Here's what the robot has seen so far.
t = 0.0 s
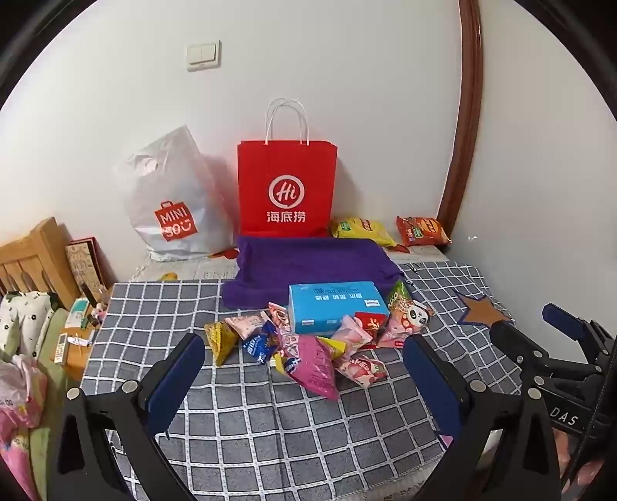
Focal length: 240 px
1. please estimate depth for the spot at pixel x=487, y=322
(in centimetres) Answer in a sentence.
From the viewpoint of this photo, the spot at pixel x=487, y=322 is 40.1 centimeters away.
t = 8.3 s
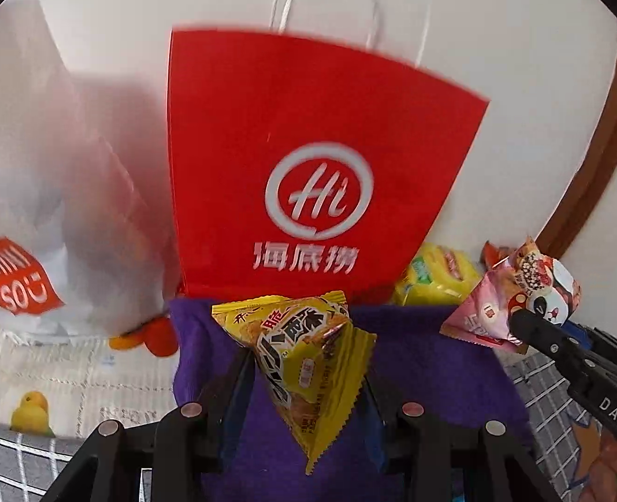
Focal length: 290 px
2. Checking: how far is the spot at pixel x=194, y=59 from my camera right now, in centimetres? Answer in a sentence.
Relative to the camera, the spot at pixel x=194, y=59 sits at a depth of 13.2 centimeters.
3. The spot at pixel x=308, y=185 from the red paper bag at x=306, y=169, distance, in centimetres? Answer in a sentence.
The direct distance between the spot at pixel x=308, y=185 and the red paper bag at x=306, y=169 works out to 1.4 centimeters.
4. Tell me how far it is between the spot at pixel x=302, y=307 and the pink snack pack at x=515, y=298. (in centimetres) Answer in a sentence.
The actual distance between the spot at pixel x=302, y=307 and the pink snack pack at x=515, y=298 is close to 14.2 centimeters.
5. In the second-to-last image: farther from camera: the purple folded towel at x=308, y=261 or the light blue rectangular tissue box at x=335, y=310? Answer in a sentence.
From the camera's viewpoint, the farther of the purple folded towel at x=308, y=261 and the light blue rectangular tissue box at x=335, y=310 is the purple folded towel.
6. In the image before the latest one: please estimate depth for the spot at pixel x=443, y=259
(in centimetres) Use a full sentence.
The distance from the camera to the spot at pixel x=443, y=259 comes out to 63.8 centimeters.
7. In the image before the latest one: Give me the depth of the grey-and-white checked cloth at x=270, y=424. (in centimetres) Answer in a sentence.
The grey-and-white checked cloth at x=270, y=424 has a depth from the camera of 24.7 centimeters.
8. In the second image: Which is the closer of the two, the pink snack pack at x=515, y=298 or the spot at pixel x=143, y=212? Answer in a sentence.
Looking at the pink snack pack at x=515, y=298 and the spot at pixel x=143, y=212, the camera sits closer to the pink snack pack at x=515, y=298.
